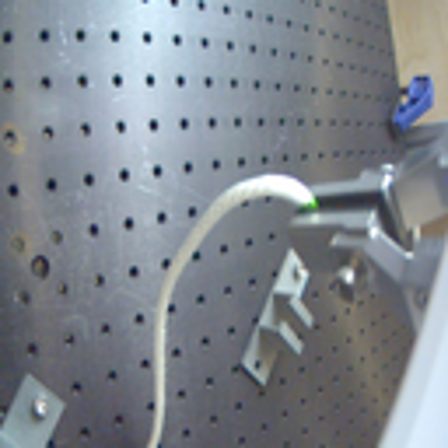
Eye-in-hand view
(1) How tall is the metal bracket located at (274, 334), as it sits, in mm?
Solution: around 28 mm
